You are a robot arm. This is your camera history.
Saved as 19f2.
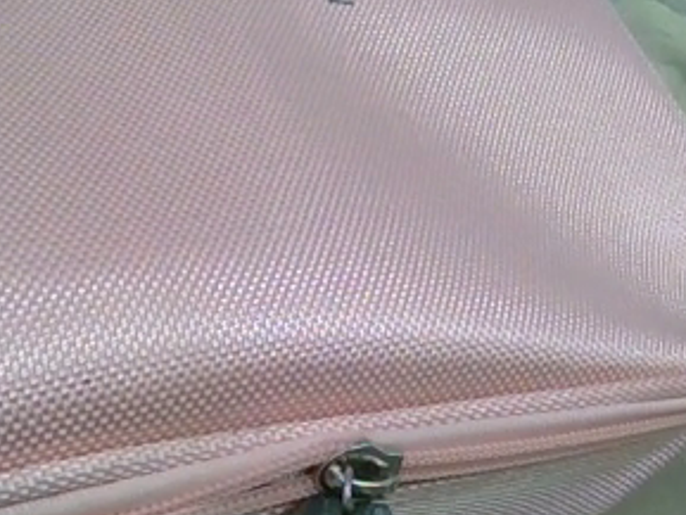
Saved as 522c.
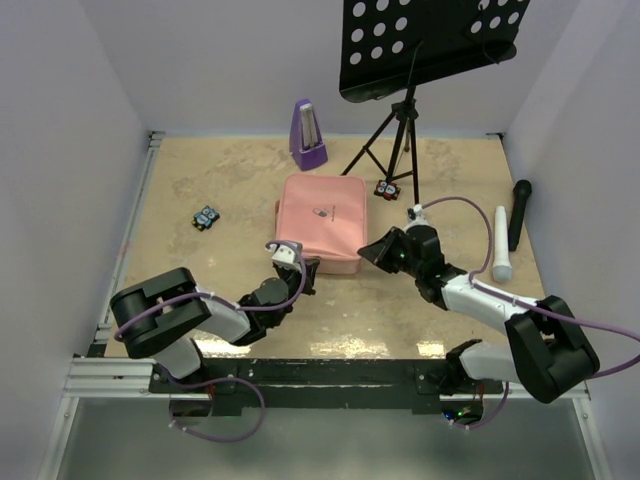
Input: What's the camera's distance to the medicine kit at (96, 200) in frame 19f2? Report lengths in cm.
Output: That's 14.6 cm.
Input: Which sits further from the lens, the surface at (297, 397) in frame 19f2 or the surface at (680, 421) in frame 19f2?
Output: The surface at (680, 421) in frame 19f2, by depth.
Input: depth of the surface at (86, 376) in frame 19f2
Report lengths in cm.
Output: Close to 12.5 cm.
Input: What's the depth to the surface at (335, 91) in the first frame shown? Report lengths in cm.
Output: It's 18.1 cm away.
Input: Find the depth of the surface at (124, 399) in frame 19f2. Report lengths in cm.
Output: 12.7 cm from the camera.
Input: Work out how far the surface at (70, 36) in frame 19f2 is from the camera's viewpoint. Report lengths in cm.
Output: Around 16.9 cm.
